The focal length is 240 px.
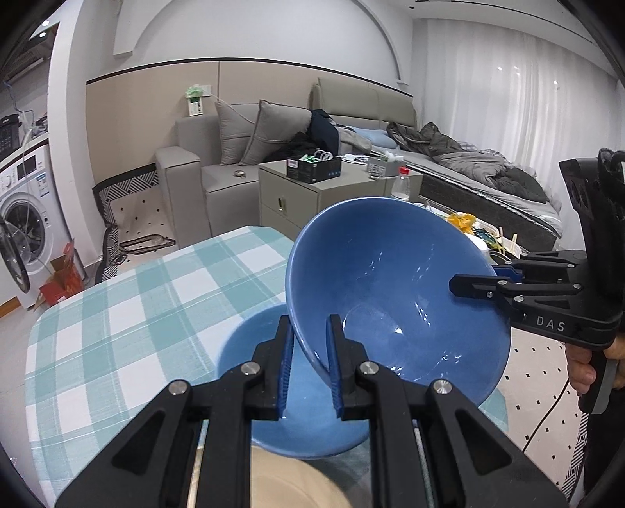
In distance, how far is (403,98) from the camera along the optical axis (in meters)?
2.527

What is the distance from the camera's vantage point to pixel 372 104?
7.265 ft

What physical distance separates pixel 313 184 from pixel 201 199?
638mm

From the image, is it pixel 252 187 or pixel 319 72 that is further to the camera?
pixel 319 72

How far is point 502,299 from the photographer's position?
0.124m

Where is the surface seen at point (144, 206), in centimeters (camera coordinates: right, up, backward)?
(-127.8, 40.8, -149.5)

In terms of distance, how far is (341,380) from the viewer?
0.074 metres

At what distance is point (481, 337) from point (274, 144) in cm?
152.2

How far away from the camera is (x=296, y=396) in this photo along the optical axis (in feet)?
0.801

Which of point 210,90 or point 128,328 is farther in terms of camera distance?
point 210,90

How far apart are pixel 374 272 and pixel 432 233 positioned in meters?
0.065

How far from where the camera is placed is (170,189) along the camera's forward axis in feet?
3.098

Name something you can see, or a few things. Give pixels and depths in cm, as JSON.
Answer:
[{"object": "large blue bowl", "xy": [395, 292], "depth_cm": 20.8}]

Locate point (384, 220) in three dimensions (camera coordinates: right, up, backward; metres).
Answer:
(0.064, 0.033, -0.198)

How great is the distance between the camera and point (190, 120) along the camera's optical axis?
131.7 centimetres

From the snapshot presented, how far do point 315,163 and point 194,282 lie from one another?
1.766 ft

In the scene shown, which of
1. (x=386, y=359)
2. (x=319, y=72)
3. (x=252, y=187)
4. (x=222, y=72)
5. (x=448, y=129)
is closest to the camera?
(x=386, y=359)

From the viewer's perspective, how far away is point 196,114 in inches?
53.34
